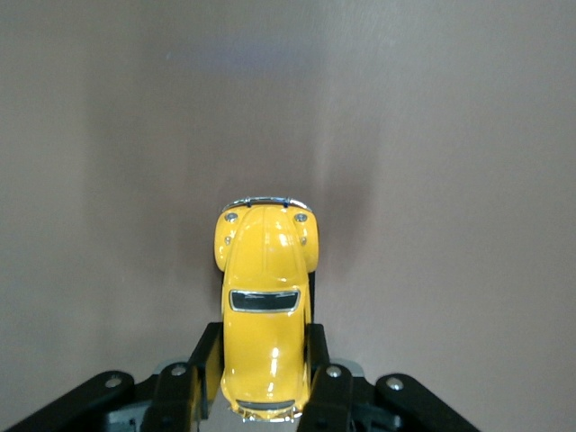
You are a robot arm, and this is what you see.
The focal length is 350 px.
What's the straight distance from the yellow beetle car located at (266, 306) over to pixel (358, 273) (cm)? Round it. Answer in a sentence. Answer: As the crow flies, the yellow beetle car located at (266, 306) to pixel (358, 273) is 5 centimetres.
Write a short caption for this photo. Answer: Yellow toy car between gripper jaws
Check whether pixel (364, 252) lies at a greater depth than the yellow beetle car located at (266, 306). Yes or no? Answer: yes
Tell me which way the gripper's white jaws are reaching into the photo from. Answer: The jaws are black, not white, and they reach in from the bottom.
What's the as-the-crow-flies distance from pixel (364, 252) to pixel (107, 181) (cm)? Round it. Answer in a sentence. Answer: A string stretched from pixel (364, 252) to pixel (107, 181) would measure 13 centimetres.
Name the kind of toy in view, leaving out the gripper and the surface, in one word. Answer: Car
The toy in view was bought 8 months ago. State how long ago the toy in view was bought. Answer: 8 months ago
